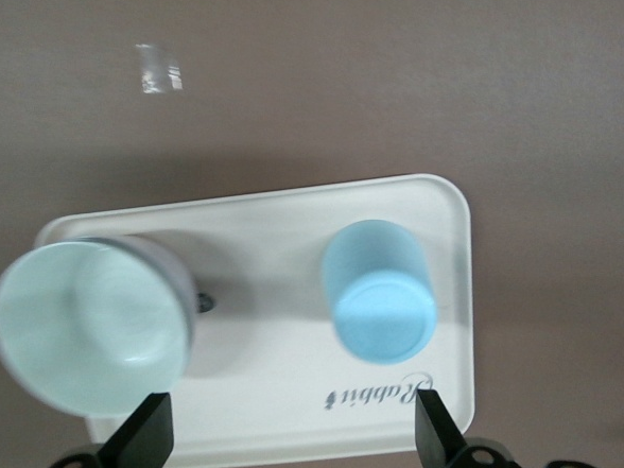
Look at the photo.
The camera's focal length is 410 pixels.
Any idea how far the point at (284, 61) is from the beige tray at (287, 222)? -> About 4.2 in.
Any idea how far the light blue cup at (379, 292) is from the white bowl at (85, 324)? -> About 8.5 in.
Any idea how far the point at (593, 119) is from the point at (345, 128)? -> About 6.6 in.
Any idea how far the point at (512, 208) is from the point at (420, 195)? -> About 2.6 in.
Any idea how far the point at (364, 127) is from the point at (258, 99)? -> About 2.9 in.
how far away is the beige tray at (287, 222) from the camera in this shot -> I'd say 11.5 in.
